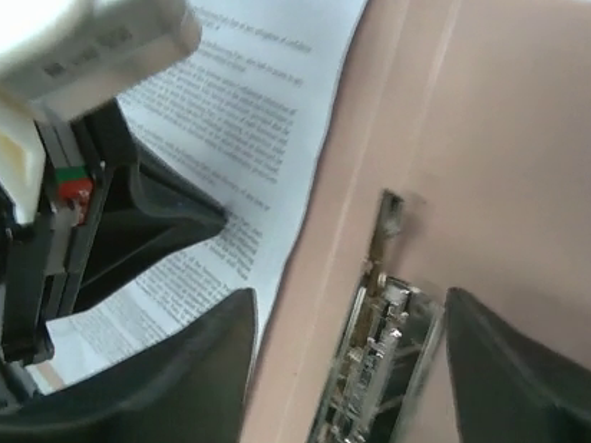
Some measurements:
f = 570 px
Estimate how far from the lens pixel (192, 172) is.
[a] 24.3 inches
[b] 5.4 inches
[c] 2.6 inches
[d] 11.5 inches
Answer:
d
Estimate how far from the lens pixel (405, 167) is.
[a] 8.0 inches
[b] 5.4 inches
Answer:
a
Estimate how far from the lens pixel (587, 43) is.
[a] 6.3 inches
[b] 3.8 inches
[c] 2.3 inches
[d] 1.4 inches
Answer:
a
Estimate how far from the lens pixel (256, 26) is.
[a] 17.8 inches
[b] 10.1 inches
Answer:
b
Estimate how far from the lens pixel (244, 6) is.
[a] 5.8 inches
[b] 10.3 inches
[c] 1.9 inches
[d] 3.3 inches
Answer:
b
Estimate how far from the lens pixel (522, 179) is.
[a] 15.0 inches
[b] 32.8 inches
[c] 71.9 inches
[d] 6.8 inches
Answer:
d
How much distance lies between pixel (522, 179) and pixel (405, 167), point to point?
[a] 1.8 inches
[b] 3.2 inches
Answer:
a
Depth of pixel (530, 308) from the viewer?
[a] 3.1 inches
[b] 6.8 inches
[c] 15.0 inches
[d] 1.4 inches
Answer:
b
